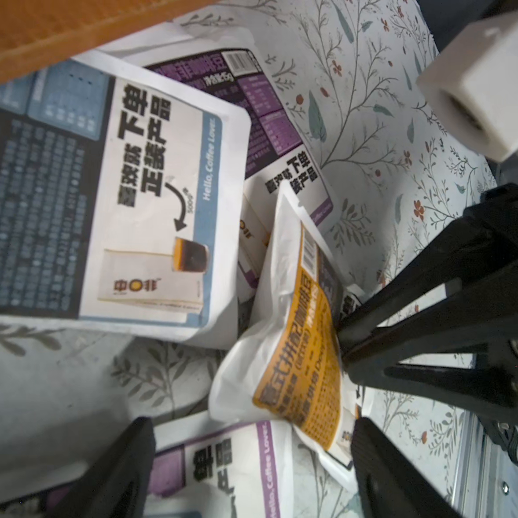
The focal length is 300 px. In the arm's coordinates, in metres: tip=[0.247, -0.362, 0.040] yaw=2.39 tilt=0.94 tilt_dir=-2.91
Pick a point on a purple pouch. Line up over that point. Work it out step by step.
Purple pouch: pixel (231, 471)
Where the gripper would land: (230, 424)
Gap right in the picture ≈ 0.011 m
Gap up in the picture ≈ -0.020 m
Picture right, in the arm's axes = (cos(yaw), sin(yaw)) = (cos(2.39), sin(2.39)) = (-0.731, 0.683)
Picture up, in the arm's axes = (-sin(yaw), cos(yaw)) = (-0.683, -0.731)
Move = gap right * picture right + gap up * picture up = 0.011 * (-0.731, 0.683) + (-0.020) * (-0.683, -0.731) = (0.006, 0.022) m
Target = tip + move = (0.247, -0.362) + (0.006, 0.022) = (0.253, -0.340) m
Length of the move = sqrt(0.006^2 + 0.022^2) = 0.023 m
Lined up to begin with (within 0.02 m)? 0.023 >= 0.02, so no
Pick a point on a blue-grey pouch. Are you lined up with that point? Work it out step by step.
Blue-grey pouch: pixel (149, 206)
Where the gripper would land: (230, 424)
Gap right in the picture ≈ -0.035 m
Gap up in the picture ≈ 0.067 m
Picture right, in the arm's axes = (cos(yaw), sin(yaw)) = (cos(2.39), sin(2.39)) = (-0.731, 0.683)
Picture up, in the arm's axes = (-sin(yaw), cos(yaw)) = (-0.683, -0.731)
Move = gap right * picture right + gap up * picture up = -0.035 * (-0.731, 0.683) + 0.067 * (-0.683, -0.731) = (-0.020, -0.073) m
Target = tip + move = (0.247, -0.362) + (-0.020, -0.073) = (0.227, -0.435) m
Length of the move = sqrt((-0.020)^2 + (-0.073)^2) = 0.076 m
Lined up (within 0.02 m)? 0.076 >= 0.02, so no
